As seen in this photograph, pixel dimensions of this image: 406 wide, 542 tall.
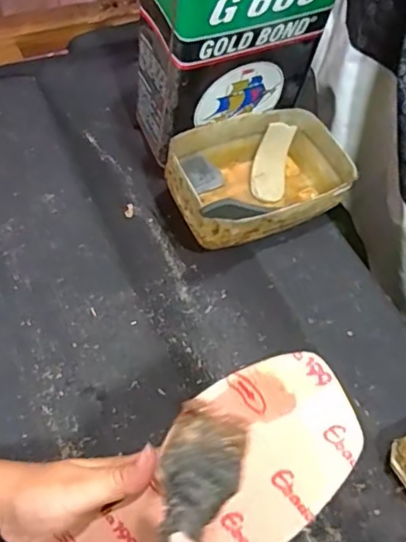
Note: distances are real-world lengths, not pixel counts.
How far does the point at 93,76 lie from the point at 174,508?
1.943ft

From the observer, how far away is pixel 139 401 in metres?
0.50

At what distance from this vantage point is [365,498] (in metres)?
0.51

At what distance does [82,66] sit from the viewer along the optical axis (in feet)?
2.31

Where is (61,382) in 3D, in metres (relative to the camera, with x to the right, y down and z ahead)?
(-0.129, 0.100, 0.499)

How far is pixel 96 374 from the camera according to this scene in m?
0.51

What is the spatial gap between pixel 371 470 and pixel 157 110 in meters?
0.40

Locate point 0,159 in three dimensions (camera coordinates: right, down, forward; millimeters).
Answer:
(-232, -127, 604)

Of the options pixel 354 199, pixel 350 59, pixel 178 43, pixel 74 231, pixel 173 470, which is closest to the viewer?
pixel 173 470

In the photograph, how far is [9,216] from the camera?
0.58 m

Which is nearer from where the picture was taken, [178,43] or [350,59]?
[178,43]

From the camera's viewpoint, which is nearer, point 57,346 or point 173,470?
point 173,470

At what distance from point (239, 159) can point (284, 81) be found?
0.10m

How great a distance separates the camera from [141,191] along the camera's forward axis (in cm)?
66.5

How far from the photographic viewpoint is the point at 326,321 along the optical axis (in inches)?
22.59

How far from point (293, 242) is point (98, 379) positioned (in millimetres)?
258

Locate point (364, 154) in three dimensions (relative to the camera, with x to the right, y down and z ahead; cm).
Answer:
(24.7, -18.5, 90.4)

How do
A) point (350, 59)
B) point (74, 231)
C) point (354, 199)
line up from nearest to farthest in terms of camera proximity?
1. point (74, 231)
2. point (350, 59)
3. point (354, 199)

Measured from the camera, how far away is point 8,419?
0.47m

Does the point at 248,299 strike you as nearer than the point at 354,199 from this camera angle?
Yes

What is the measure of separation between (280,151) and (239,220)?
0.475 ft

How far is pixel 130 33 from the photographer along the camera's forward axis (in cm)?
73.1

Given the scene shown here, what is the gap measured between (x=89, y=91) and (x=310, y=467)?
54.8cm
